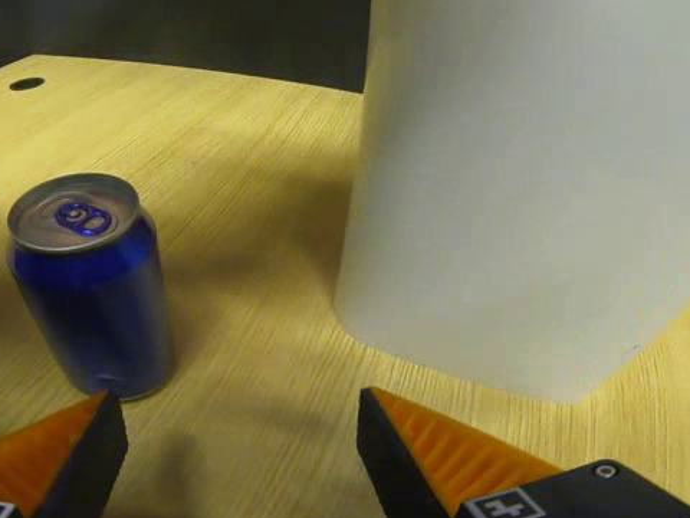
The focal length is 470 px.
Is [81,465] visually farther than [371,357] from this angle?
No

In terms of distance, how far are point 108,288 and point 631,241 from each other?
0.639ft

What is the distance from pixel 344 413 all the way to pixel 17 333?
182mm

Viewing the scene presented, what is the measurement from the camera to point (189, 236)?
0.294 m

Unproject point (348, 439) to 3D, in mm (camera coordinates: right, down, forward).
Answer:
(6, 97, 206)

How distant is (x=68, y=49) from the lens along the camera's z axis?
536mm

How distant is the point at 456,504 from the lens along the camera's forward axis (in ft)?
0.295

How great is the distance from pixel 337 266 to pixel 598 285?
0.543ft

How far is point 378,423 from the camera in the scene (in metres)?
0.134

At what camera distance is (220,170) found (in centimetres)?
35.8

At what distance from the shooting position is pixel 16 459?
87 mm

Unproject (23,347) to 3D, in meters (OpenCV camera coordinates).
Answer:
(-0.167, 0.061, 0.202)

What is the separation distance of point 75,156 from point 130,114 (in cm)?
9.7

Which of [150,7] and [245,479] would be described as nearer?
[245,479]

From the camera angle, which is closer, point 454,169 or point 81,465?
point 81,465

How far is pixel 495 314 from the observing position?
201 millimetres

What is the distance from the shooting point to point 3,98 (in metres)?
0.421
